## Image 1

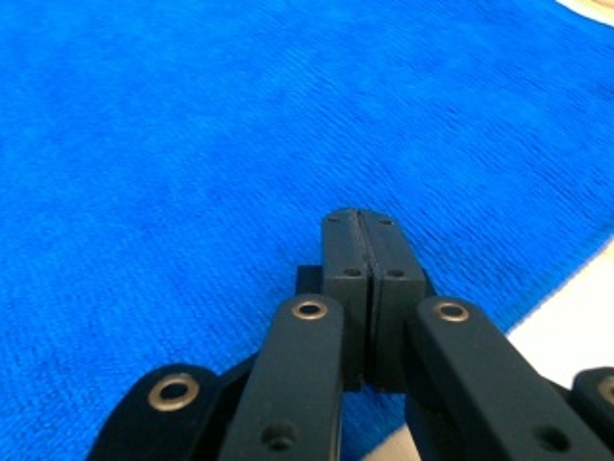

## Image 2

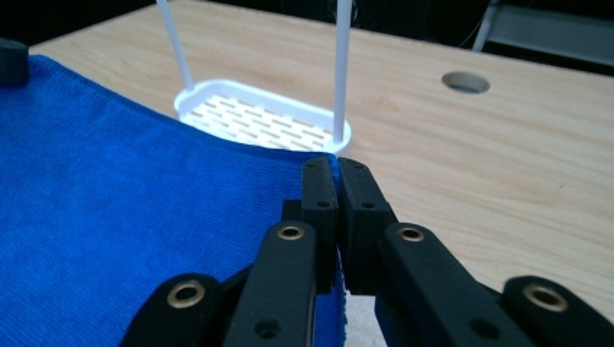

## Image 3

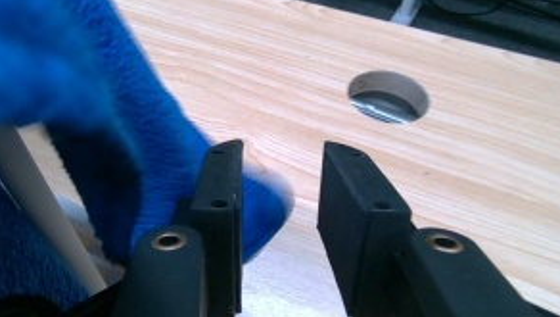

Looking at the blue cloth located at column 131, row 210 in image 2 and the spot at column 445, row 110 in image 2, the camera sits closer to the blue cloth located at column 131, row 210 in image 2.
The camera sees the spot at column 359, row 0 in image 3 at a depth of 161.8 centimetres.
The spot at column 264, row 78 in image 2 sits 36.1 centimetres from the camera.
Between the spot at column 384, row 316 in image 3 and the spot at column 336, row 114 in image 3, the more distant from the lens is the spot at column 336, row 114 in image 3.
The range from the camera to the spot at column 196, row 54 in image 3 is 28.8 centimetres.
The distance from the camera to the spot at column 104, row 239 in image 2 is 16.8 centimetres.
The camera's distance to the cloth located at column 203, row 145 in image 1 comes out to 17.3 centimetres.
